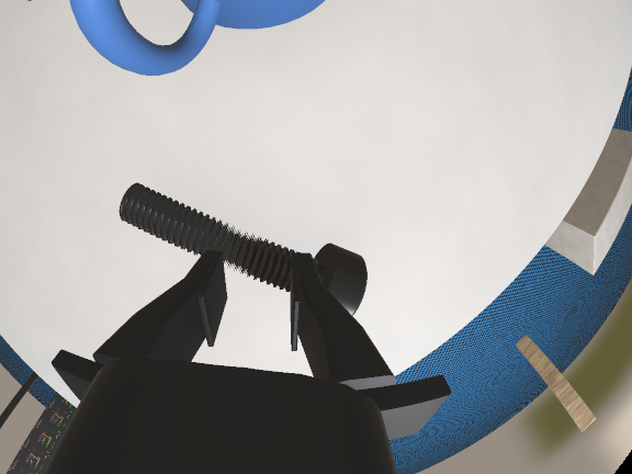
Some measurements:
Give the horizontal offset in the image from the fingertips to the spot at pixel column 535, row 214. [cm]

Right by 19.6 cm

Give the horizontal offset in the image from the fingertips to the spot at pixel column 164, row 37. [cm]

Left by 5.0 cm

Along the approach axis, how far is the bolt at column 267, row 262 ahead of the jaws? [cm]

1.0 cm

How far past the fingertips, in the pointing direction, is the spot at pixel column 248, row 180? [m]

0.035 m

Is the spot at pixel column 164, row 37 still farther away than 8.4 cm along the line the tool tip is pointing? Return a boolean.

False

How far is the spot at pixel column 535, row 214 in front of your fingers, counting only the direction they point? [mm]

34 mm

